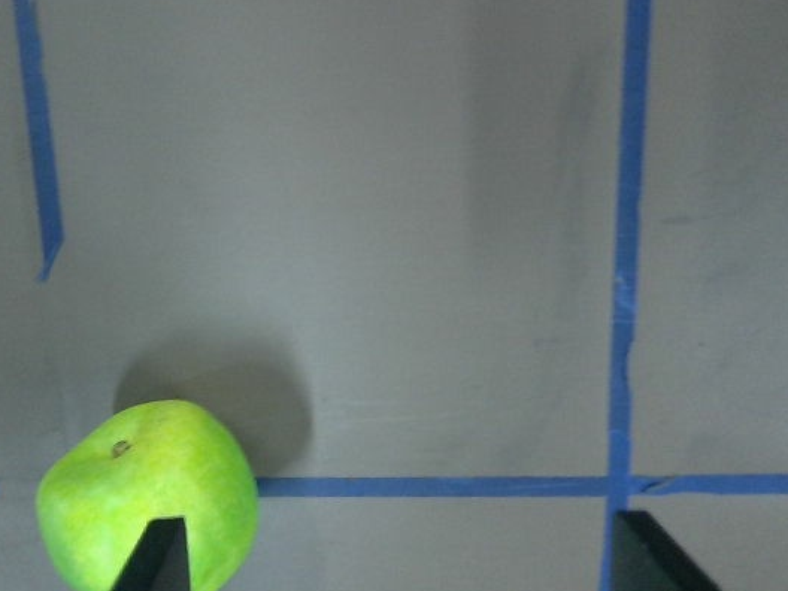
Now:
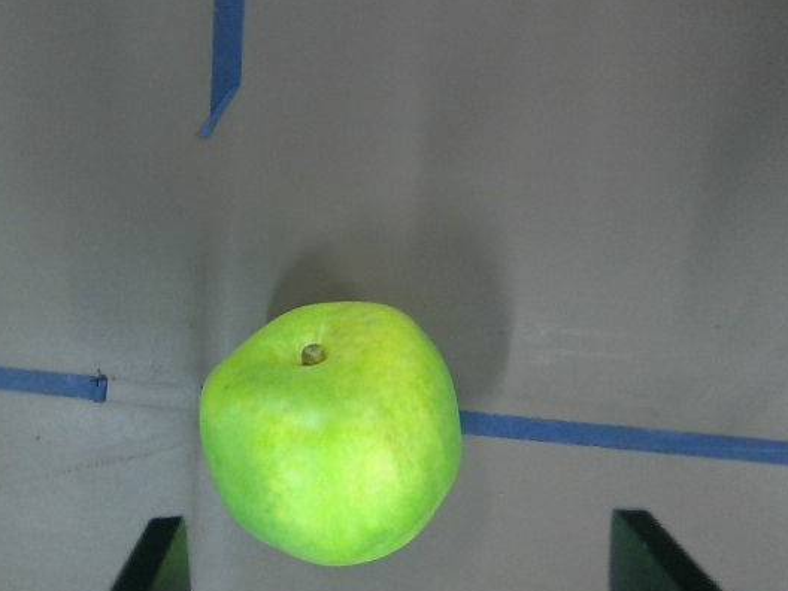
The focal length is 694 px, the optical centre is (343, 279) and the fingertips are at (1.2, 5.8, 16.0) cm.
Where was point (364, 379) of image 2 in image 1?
[142, 468]
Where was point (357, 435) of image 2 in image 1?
[135, 512]
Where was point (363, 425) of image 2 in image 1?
[139, 504]
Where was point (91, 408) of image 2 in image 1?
out of view
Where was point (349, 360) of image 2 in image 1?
[137, 453]
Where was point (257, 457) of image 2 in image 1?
[64, 537]
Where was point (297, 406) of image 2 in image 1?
[93, 494]
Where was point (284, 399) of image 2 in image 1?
[84, 489]
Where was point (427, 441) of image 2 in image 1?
[200, 510]
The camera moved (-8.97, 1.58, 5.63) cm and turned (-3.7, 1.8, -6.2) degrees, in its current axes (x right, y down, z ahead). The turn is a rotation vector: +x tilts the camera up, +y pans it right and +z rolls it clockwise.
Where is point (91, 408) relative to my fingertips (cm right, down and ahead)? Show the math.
In image 1: out of view, so can't triangulate
Depth ≈ 26.8 cm
Right of the camera = (x - centre x) × depth / focal length = (91 - 343) × 26.8 / 694 = -9.7 cm
Down from the camera = (y - centre y) × depth / focal length = (408 - 279) × 26.8 / 694 = 5.0 cm
From the fingertips = (right, down, depth) - fingertips = (-9.7, 5.0, 26.8) - (1.2, 5.8, 16.0) = (-10.9, -0.8, 10.8) cm
Between the fingers? no
